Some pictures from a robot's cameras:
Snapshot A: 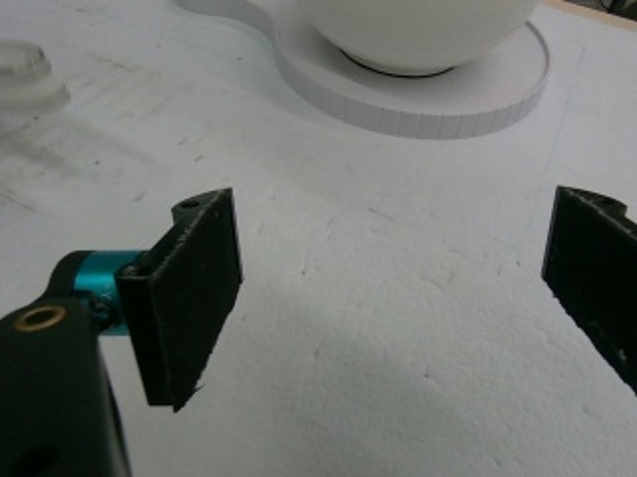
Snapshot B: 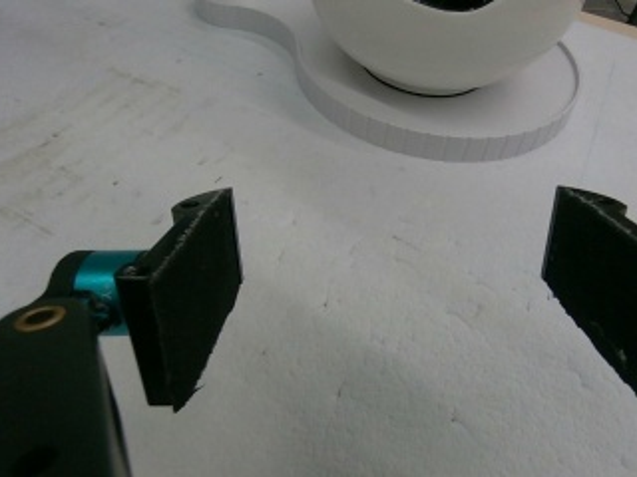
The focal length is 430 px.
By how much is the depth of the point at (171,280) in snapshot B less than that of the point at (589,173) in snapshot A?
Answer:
124 mm.
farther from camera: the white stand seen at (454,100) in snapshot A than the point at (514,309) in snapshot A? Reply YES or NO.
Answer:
YES.
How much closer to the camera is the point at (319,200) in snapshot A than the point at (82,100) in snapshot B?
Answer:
46 mm.
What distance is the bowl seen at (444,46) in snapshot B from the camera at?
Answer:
175 mm.
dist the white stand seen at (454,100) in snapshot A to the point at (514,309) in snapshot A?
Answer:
116 mm.
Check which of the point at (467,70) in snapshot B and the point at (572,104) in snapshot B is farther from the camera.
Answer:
The point at (572,104) in snapshot B.
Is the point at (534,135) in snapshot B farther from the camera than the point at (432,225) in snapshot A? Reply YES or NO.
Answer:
YES.
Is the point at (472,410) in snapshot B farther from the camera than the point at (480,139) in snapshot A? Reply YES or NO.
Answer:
NO.
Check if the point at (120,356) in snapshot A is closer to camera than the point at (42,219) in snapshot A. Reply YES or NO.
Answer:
YES.
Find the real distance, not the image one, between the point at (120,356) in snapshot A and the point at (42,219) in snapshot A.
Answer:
80 mm.
